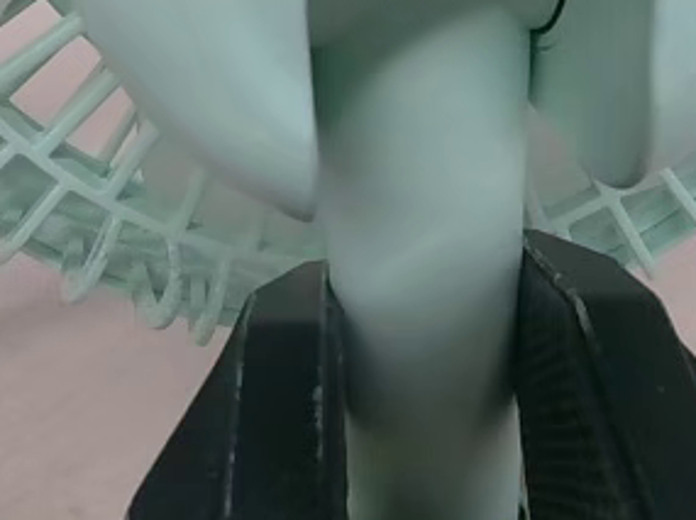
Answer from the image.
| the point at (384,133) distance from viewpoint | 7.2 cm. |
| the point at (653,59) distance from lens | 6.2 cm. |
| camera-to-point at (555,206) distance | 10.5 cm. |
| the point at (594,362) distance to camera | 6.8 cm. |
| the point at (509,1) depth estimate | 6.9 cm. |
